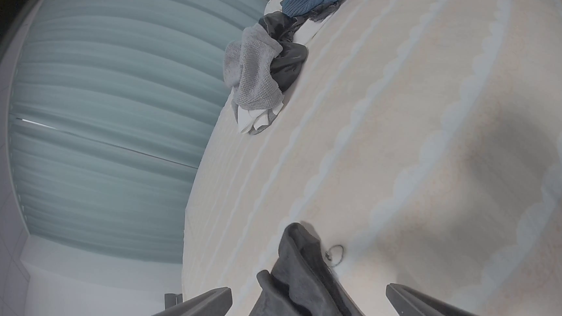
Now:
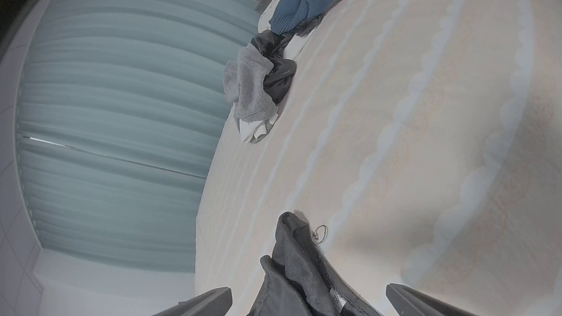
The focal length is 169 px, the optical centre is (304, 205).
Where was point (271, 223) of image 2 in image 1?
[271, 230]
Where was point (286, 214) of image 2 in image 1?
[294, 225]
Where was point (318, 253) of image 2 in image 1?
[332, 278]
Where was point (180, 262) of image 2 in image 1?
[169, 252]
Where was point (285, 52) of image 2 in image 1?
[296, 37]
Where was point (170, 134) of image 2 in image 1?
[164, 119]
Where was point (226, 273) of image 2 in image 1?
[215, 274]
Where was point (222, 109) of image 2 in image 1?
[220, 96]
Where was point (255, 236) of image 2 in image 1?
[251, 242]
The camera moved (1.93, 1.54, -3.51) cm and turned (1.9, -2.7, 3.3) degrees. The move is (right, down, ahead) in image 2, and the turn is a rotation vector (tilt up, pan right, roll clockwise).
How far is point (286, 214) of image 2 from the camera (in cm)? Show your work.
Same point in image 1: (294, 225)
Lens distortion: small
With the camera's turn undone = (294, 225) rotated by (-1.9, 2.7, -3.3) degrees = (303, 231)
Disparity in x = 303 − 286 = 17 px
Pixels from centre = 303 − 304 = -1 px
Depth = (focal length × move right − pixels from centre × move ahead) / disparity = (169 × 1.93 − (-1) × (-3.51)) / 17 = (326.17 − 3.51) / 17 = 322.66 / 17 = 19.0 cm
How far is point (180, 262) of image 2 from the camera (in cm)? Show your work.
Same point in image 1: (169, 252)
Lens distortion: too large to triangulate
Depth ≈ 193.4 cm
